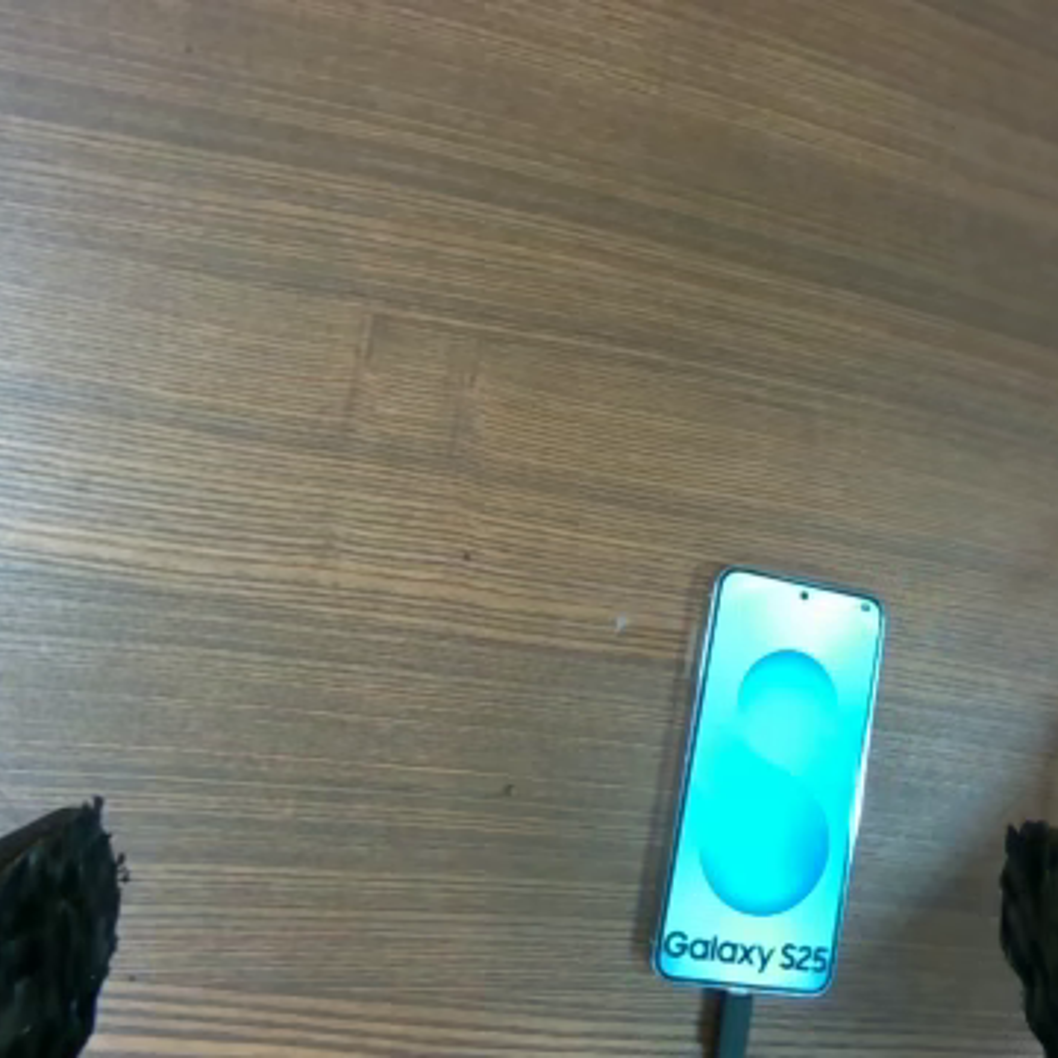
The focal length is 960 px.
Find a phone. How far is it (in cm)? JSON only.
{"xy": [797, 630], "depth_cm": 35.0}
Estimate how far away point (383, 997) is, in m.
0.306
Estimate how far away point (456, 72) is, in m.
0.343
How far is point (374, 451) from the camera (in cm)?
32.1
